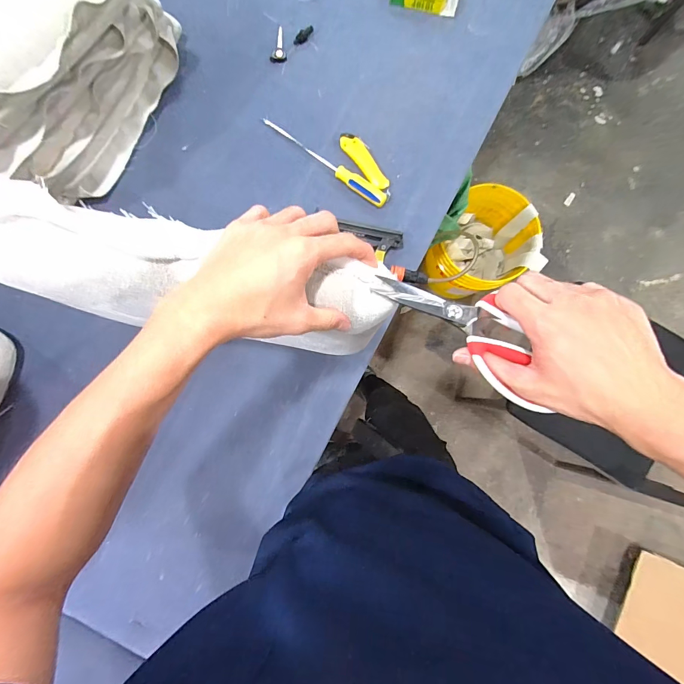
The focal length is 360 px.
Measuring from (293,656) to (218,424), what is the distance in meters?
0.518

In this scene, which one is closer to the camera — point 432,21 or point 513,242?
point 432,21

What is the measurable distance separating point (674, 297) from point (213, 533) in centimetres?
194.6

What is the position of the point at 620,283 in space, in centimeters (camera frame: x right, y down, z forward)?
(117.3, -24.5, 152.6)

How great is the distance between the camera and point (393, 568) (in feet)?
0.881

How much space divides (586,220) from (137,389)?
1835 mm

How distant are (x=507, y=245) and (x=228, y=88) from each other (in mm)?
1028

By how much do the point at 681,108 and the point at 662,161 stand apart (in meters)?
0.274

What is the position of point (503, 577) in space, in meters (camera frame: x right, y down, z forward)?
(0.121, 0.176, 0.271)

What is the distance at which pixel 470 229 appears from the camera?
135.8 cm

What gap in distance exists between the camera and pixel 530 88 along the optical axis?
5.177ft

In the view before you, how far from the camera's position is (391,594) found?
9.67 inches

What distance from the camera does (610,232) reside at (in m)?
1.547

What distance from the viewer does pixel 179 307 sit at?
261 millimetres

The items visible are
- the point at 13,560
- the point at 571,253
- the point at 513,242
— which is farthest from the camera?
the point at 571,253

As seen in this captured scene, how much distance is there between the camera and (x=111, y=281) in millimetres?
355

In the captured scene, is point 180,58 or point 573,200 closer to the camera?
point 180,58

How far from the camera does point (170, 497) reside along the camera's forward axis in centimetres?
68.0

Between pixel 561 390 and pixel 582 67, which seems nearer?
pixel 561 390

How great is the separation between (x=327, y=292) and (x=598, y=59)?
2.127 metres

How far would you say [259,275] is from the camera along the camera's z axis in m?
0.268

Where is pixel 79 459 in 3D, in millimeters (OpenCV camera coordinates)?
(-187, 84, 259)

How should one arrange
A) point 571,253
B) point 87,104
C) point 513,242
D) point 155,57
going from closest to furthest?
1. point 87,104
2. point 155,57
3. point 513,242
4. point 571,253
